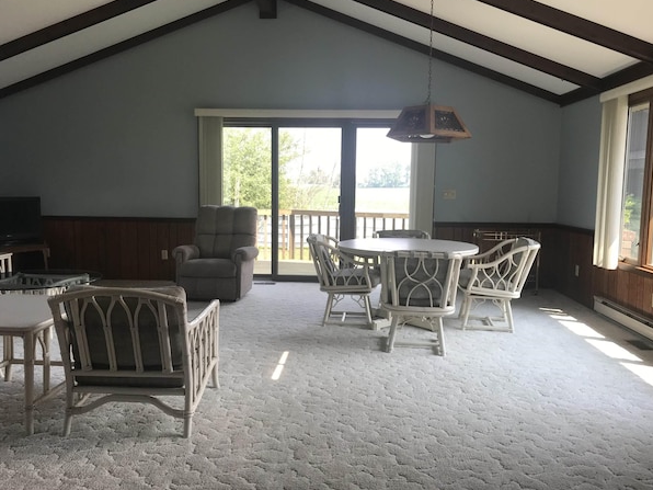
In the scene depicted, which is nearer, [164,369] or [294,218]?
[164,369]

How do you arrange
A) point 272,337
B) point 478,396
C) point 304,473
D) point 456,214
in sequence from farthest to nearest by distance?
point 456,214 > point 272,337 > point 478,396 > point 304,473

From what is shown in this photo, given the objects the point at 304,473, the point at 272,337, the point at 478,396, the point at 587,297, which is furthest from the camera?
the point at 587,297

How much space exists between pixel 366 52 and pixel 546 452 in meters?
5.07

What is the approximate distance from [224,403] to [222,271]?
2.55 meters

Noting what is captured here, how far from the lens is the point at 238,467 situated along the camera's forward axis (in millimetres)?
2351

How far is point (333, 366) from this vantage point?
3.66m

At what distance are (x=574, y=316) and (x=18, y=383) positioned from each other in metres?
4.51

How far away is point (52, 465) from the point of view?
2.34 metres

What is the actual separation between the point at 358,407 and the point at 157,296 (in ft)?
4.21

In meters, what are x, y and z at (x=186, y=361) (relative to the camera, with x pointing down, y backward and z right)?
(0.52, -2.49, -0.62)

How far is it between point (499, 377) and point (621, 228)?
2432 millimetres

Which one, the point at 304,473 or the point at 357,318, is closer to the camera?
the point at 304,473

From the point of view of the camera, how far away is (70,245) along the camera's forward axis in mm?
6816

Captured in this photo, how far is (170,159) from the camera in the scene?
21.8 feet

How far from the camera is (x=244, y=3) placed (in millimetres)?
6454

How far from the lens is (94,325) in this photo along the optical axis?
2.43 m

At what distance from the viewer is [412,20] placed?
5385 millimetres

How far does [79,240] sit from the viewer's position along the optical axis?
6.80 m

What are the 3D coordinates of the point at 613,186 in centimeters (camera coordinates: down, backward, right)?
(-51, -493, 252)

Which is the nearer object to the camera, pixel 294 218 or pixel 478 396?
pixel 478 396

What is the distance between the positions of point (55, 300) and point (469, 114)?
207 inches

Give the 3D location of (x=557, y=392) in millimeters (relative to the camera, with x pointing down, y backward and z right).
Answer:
(855, -3239, 1333)
